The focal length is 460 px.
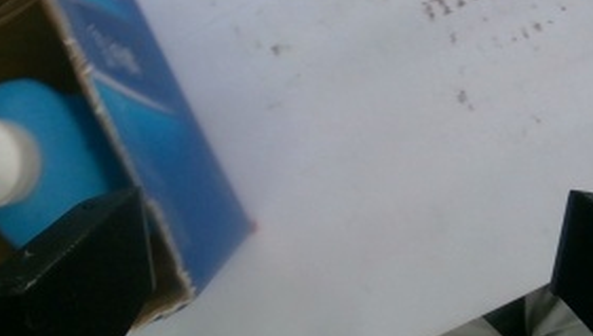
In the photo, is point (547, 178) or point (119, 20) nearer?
point (119, 20)

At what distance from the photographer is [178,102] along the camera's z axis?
32.0 centimetres

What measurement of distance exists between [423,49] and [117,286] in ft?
1.007

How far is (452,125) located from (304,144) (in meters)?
0.112

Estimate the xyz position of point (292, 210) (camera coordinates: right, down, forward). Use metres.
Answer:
(-0.003, 0.033, 0.352)

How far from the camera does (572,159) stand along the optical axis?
0.342 metres

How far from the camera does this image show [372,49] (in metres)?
0.343

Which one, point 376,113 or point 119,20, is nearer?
point 119,20

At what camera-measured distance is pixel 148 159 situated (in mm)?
213

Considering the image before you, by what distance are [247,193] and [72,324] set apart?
280 mm

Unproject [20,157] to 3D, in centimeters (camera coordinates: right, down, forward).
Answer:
(-10.1, -0.4, 16.8)

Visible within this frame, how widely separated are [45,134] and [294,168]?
193mm

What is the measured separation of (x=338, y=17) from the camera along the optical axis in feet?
1.125

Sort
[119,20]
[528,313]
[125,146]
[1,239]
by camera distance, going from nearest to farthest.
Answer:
[125,146] → [1,239] → [119,20] → [528,313]

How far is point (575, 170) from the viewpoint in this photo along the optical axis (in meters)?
0.343

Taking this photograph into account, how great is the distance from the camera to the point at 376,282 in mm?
353

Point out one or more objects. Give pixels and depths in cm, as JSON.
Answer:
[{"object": "bottle", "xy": [26, 165], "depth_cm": 17.1}]

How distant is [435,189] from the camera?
0.347 metres
